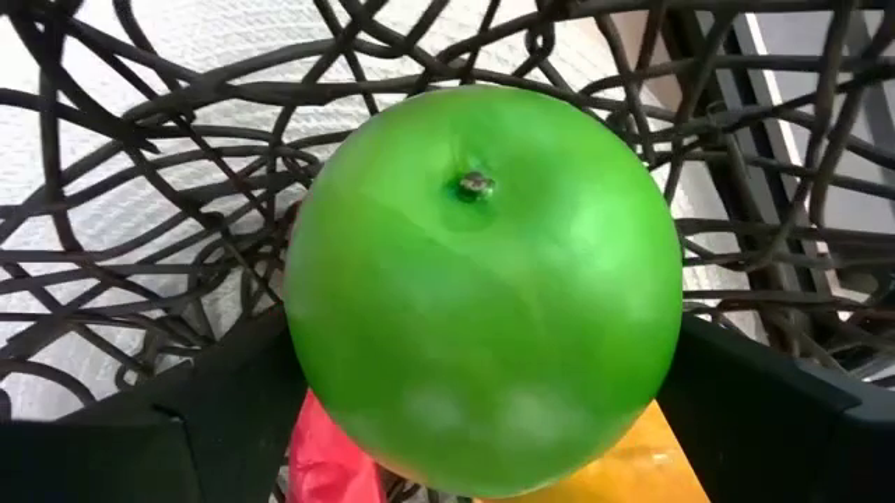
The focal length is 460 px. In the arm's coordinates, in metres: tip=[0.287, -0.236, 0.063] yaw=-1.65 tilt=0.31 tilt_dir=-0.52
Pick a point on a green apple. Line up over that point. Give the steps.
Green apple: at (481, 280)
Going straight down, the gripper lands at: (490, 330)
Gap right in the image ≈ -0.010 m
Gap up in the image ≈ 0.017 m
Image right, in the arm's axes = (cos(yaw), sin(yaw)) = (cos(-1.65), sin(-1.65)) = (-0.079, -0.997)
Image up, in the arm's axes = (-sin(yaw), cos(yaw)) = (0.997, -0.079)
Move = gap right × image right + gap up × image up = -0.010 × (-0.079, -0.997) + 0.017 × (0.997, -0.079) = (0.018, 0.009) m
Goal = tip + move = (0.287, -0.236) + (0.018, 0.009) = (0.305, -0.227) m
Distance to move = √(0.018² + 0.009²) = 0.02012 m
Lined up before the move (within 0.02 m)? 0.02012 ≥ 0.02, so no
